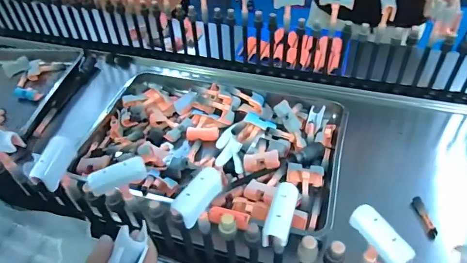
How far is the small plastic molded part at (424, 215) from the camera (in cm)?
70.7
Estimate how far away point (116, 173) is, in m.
0.488
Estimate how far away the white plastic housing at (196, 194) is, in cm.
47.3
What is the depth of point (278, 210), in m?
0.432
